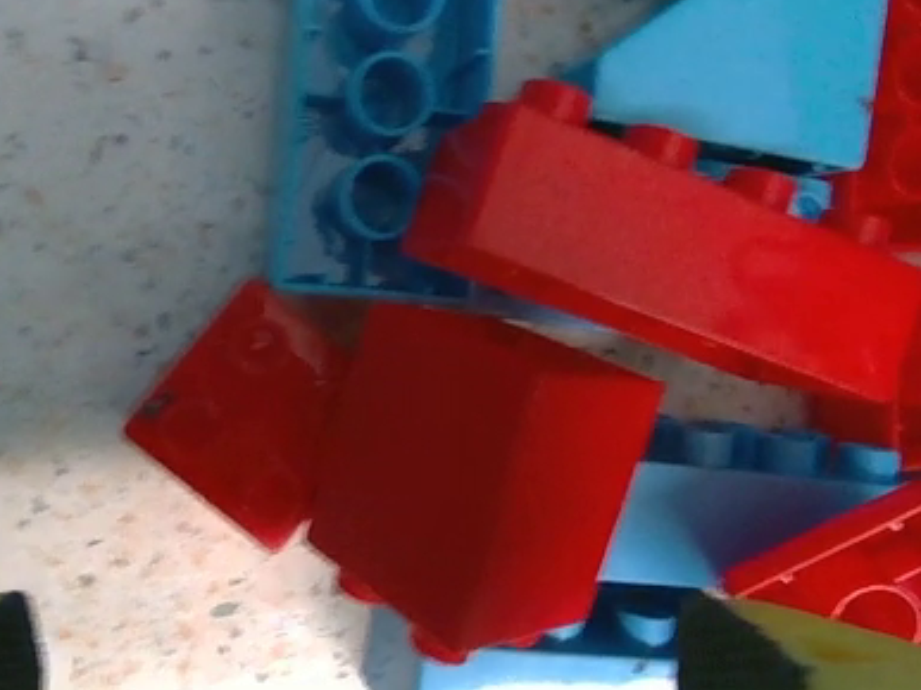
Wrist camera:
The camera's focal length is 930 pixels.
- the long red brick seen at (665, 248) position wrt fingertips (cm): right 3.8, up 2.6 and forward 4.0
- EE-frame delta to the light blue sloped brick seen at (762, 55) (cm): right 6.3, up 4.2 and forward 8.0
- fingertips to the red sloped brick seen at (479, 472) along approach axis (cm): 2.8
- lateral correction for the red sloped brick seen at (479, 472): right
